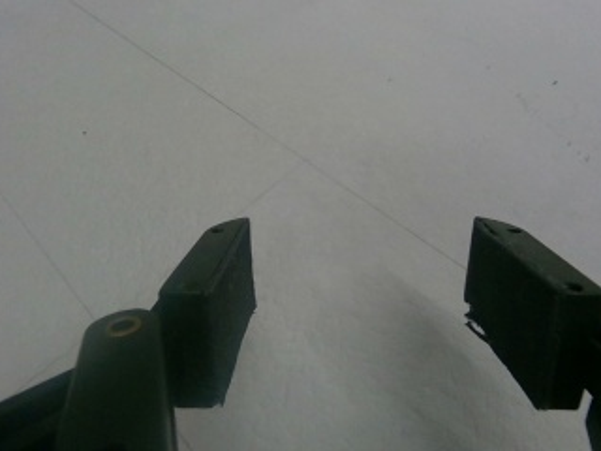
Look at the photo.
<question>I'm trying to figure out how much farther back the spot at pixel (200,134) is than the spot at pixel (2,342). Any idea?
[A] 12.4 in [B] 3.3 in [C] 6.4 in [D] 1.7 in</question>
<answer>D</answer>
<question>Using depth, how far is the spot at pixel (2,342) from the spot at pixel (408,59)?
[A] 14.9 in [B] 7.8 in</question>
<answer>B</answer>
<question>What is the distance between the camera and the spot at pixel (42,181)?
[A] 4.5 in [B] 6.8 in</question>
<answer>B</answer>
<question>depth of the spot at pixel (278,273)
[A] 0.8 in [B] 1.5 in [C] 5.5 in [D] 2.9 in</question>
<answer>C</answer>
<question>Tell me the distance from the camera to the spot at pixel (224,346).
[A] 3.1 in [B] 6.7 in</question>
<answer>A</answer>
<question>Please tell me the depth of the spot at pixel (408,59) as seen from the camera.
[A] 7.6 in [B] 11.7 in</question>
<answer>A</answer>
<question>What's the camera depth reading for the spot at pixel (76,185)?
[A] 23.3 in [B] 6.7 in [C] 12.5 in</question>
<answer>B</answer>
